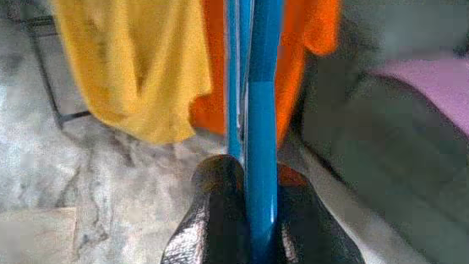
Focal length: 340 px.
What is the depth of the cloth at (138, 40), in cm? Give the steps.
True size ≈ 31.3 cm
Opposite edges: (67, 53), (202, 29)
Size in pixels = √((202 − 67)² + (53 − 29)²) = 137 px
Depth = focal length × true size ÷ size in pixels = 340 × 31.3 ÷ 137 = 77.7 cm
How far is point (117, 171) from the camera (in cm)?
102.1
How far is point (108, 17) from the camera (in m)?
0.697
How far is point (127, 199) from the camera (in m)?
0.956
